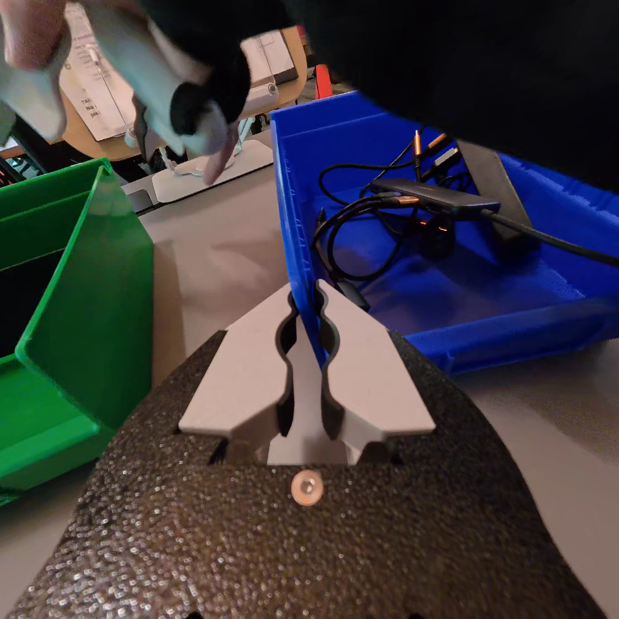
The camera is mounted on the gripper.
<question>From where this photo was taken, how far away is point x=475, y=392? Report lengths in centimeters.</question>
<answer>Roughly 16.2 centimeters</answer>
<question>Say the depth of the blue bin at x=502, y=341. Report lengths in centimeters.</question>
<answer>Roughly 12.7 centimeters</answer>
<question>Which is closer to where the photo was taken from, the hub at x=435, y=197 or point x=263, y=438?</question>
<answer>Point x=263, y=438</answer>
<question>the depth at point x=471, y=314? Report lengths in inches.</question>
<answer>Roughly 7.7 inches</answer>
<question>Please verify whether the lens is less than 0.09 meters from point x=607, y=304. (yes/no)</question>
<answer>No</answer>
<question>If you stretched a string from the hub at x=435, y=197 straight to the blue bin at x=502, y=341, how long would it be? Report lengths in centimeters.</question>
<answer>Roughly 11.0 centimeters</answer>
